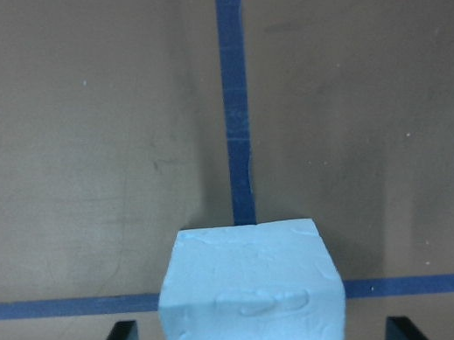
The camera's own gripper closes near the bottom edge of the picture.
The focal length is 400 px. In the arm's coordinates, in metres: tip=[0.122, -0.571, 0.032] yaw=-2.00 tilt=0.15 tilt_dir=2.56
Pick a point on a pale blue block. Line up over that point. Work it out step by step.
Pale blue block: pixel (251, 298)
Going straight down, the gripper lands at: (260, 330)
Gap right in the picture ≈ -0.004 m
Gap up in the picture ≈ 0.030 m
Picture right, in the arm's axes = (cos(yaw), sin(yaw)) = (cos(-2.00), sin(-2.00)) = (-0.416, -0.909)
Picture up, in the arm's axes = (-sin(yaw), cos(yaw)) = (0.909, -0.416)
Move = gap right × picture right + gap up × picture up = -0.004 × (-0.416, -0.909) + 0.030 × (0.909, -0.416) = (0.029, -0.009) m
Goal = tip + move = (0.122, -0.571) + (0.029, -0.009) = (0.151, -0.580) m
Length of the move = √(0.029² + (-0.009)²) = 0.030 m
Lined up before the move (within 0.02 m)? 0.030 ≥ 0.02, so no
